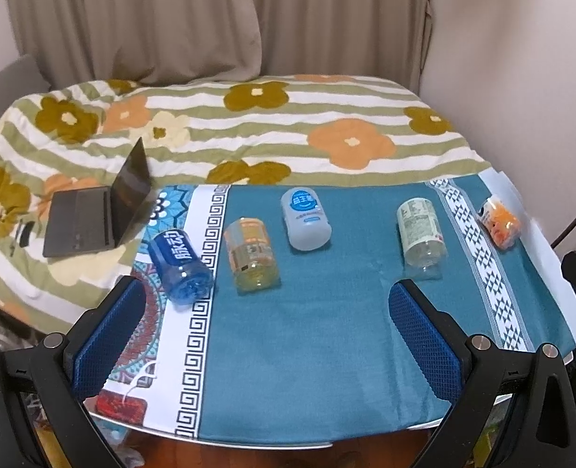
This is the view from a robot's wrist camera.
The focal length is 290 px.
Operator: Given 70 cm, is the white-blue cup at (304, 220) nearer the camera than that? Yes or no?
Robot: yes
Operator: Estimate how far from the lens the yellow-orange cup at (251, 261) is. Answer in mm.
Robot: approx. 342 mm
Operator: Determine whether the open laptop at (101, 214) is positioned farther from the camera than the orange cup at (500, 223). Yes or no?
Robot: yes
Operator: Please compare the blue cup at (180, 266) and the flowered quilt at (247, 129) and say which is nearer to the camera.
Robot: the blue cup
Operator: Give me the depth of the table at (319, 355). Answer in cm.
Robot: approx. 32.6 cm
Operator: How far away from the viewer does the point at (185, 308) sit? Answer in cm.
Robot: approx. 35.8 cm
